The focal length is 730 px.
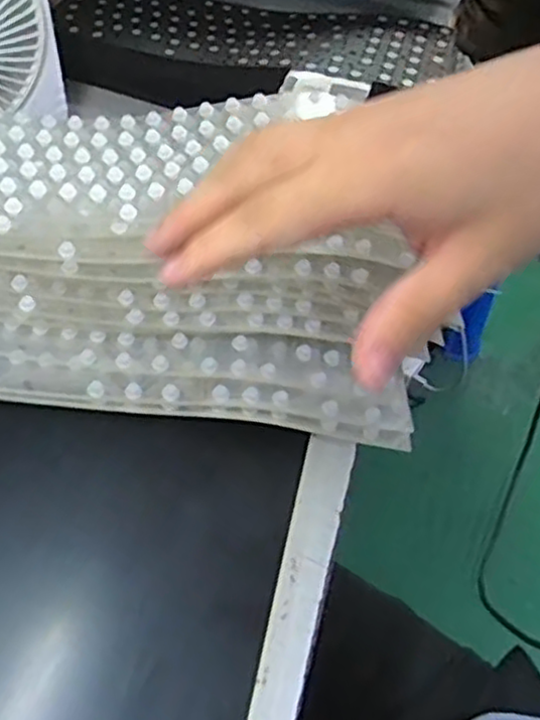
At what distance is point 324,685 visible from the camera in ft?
2.082

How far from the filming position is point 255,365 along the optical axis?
1.582 feet

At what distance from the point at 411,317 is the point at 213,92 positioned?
1.554 feet

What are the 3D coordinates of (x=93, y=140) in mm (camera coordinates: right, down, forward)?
(-126, -156, 490)

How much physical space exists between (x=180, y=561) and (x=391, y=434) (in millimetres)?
156

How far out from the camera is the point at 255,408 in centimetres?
46.9

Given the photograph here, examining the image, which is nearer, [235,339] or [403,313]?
[403,313]

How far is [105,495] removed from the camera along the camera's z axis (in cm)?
44.8

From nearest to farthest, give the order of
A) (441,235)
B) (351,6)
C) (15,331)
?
1. (441,235)
2. (15,331)
3. (351,6)

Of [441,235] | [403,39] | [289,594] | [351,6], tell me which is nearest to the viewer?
[441,235]

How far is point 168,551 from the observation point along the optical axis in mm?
436

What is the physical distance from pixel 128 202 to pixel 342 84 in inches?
9.54

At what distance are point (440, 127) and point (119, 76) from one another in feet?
1.695

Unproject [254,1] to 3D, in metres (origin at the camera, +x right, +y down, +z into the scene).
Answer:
(-0.016, -0.399, 0.762)

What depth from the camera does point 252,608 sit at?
42.7cm

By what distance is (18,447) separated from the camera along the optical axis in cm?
45.0

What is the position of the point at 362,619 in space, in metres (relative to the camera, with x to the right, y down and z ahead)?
(0.075, 0.216, 0.671)

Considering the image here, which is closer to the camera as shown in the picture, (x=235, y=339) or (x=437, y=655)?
(x=235, y=339)

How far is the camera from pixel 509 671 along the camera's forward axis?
657 mm

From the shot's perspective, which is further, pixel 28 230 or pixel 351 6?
pixel 351 6

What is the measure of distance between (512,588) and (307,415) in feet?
3.508

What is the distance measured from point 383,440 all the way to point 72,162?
0.277 meters

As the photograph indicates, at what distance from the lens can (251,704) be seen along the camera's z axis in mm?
395
